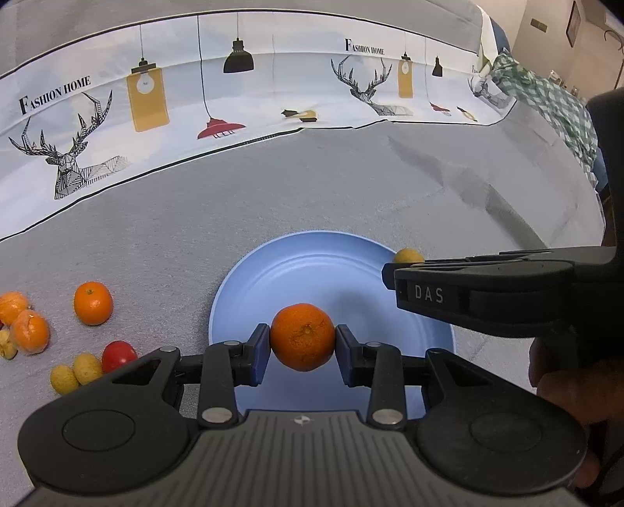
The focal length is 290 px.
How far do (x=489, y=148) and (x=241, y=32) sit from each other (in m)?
0.633

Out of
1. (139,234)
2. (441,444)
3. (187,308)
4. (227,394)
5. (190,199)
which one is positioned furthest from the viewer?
(190,199)

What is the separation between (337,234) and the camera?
0.278m

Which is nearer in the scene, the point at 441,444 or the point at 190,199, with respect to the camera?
the point at 441,444

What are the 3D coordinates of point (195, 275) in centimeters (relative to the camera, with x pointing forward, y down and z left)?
(25.8, 1.3, 10.2)

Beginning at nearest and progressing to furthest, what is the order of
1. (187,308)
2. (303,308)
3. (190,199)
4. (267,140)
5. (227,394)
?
(227,394)
(303,308)
(187,308)
(190,199)
(267,140)

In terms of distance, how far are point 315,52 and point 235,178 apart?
1.170 ft

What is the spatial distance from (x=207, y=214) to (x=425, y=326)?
0.826 feet

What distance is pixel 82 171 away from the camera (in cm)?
32.3

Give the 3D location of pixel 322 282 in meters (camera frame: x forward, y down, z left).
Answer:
(0.267, 0.020, -0.016)

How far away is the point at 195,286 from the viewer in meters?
0.251

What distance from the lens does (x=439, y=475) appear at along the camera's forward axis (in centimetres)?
4.0

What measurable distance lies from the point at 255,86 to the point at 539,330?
55.4 cm

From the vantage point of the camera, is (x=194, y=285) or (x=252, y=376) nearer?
(x=252, y=376)

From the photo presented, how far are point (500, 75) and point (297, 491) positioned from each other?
1.285 m

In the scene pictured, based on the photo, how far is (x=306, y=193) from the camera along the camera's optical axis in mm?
349

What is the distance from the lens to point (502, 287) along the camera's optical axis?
0.235ft

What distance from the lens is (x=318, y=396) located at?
20.2 centimetres

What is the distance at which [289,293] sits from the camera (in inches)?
10.03

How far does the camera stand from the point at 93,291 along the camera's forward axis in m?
0.200

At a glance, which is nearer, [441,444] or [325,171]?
[441,444]

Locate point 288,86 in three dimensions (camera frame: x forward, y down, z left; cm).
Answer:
(49.7, -34.3, 3.3)

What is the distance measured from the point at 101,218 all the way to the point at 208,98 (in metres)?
0.292
